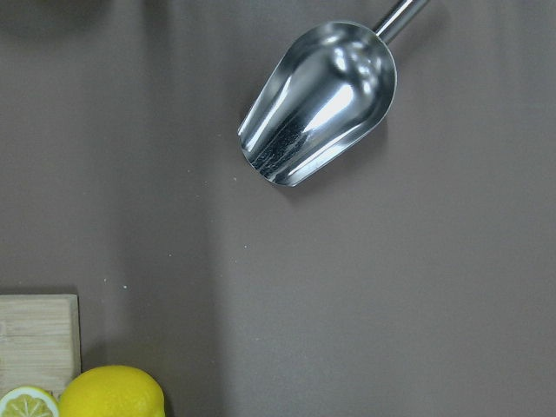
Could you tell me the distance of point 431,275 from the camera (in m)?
0.37

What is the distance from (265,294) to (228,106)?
0.584 ft

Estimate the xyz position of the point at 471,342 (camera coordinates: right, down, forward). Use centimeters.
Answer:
(17.9, 12.6, 37.4)

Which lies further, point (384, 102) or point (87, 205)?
point (87, 205)

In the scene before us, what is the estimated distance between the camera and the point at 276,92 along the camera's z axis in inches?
13.49

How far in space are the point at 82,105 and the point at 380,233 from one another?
30.1 centimetres

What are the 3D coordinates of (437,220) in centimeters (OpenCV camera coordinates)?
(14.6, 1.2, 37.1)

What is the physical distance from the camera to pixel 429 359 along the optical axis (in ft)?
1.23

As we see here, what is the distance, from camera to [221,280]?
1.227 feet

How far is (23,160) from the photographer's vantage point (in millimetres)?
373

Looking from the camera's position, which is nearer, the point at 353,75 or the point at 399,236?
the point at 353,75

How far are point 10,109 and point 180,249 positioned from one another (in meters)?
0.20

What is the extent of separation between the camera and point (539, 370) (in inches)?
14.75

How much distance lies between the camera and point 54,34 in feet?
1.21

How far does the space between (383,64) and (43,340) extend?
38.1 centimetres

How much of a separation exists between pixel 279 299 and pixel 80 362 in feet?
0.64

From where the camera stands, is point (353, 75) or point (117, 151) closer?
point (353, 75)

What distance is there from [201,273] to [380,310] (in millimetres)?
171

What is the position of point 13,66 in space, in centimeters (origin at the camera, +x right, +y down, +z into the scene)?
(-24.7, -13.1, 37.1)

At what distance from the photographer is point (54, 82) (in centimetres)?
37.1

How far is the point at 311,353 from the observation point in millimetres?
376
